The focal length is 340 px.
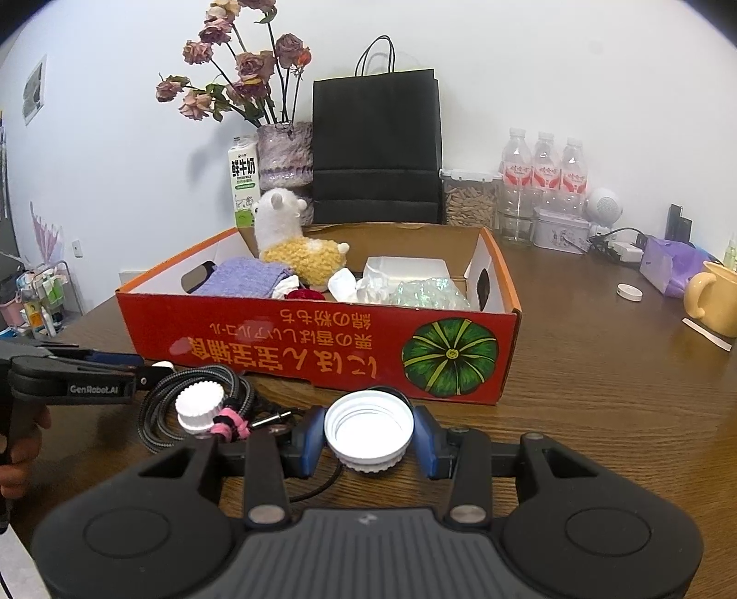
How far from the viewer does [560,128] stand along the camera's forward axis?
0.544 meters

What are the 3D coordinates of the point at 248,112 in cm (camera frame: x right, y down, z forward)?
(-26.2, -47.6, 59.6)

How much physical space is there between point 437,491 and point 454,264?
0.972ft

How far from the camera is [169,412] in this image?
22.3 centimetres

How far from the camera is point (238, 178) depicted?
0.705 m

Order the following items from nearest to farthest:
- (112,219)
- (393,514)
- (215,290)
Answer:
1. (393,514)
2. (215,290)
3. (112,219)

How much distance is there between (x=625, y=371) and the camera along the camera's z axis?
24.1 cm

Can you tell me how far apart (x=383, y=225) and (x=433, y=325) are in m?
0.237

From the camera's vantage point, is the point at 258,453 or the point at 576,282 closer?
the point at 258,453

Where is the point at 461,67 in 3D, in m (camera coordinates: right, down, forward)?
(0.194, -0.557, 0.542)

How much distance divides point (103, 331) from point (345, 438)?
0.401 m

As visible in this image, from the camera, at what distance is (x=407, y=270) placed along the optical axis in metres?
0.338

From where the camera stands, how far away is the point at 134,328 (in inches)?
10.41

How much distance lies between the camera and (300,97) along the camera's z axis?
661 mm

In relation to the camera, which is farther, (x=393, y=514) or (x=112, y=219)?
(x=112, y=219)

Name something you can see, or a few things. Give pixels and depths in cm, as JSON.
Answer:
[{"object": "open-side-up white cap", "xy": [368, 425], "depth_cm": 14.1}, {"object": "ridged white cap", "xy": [199, 405], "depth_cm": 20.8}]

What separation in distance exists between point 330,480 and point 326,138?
645 mm

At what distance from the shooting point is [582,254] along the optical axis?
0.535 meters
